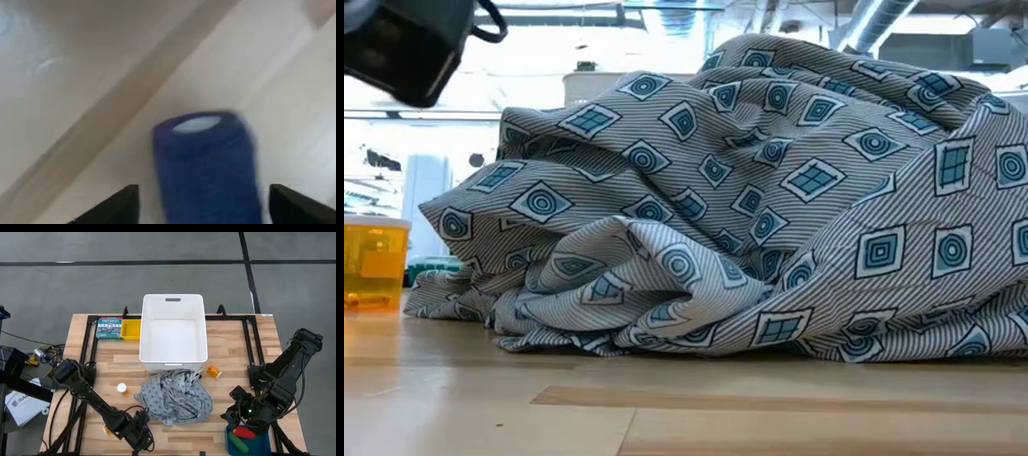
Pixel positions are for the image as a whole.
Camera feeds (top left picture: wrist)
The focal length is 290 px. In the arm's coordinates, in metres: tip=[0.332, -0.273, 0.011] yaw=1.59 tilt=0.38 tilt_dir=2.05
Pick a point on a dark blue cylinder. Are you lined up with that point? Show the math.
Dark blue cylinder: pixel (206, 200)
Where the gripper would land: (208, 195)
Offset right in the picture ≈ -0.002 m
Offset up in the picture ≈ -0.001 m
Picture right, in the arm's axes = (cos(yaw), sin(yaw)) = (cos(1.59), sin(1.59)) = (-0.019, 1.000)
Picture up, in the arm's axes = (-sin(yaw), cos(yaw)) = (-1.000, -0.019)
Move = offset right · picture right + offset up · picture up = -0.002 · (-0.019, 1.000) + (-0.001) · (-1.000, -0.019) = (0.001, -0.002) m
Goal = tip + move = (0.332, -0.273) + (0.001, -0.002) = (0.333, -0.275) m
Distance to move = √(0.001² + (-0.002)²) = 0.002 m
Lined up (within 0.02 m)? 0.002 < 0.02, so yes
